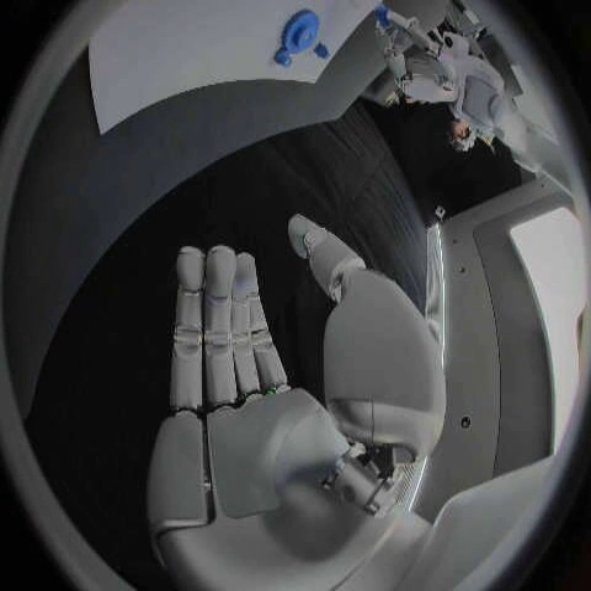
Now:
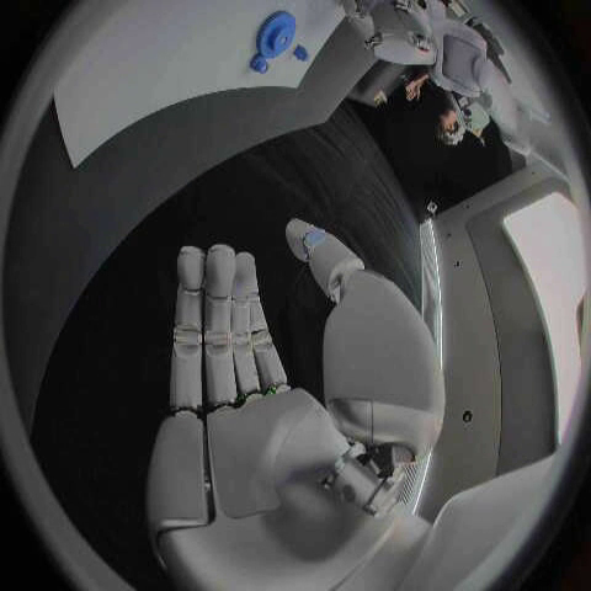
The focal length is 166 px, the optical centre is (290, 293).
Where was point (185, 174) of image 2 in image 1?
[205, 157]
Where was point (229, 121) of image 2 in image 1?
[250, 110]
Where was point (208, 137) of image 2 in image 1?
[230, 123]
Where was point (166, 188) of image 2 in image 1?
[186, 170]
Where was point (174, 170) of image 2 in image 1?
[195, 152]
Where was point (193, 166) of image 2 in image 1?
[213, 151]
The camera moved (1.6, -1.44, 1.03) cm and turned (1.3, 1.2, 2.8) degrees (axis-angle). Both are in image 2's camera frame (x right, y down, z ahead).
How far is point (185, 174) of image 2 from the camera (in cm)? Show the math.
Same point in image 1: (205, 157)
Lens distortion: too large to triangulate
Depth ≈ 22.3 cm
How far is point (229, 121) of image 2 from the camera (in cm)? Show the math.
Same point in image 1: (250, 110)
Lens distortion: too large to triangulate
Depth ≈ 21.2 cm
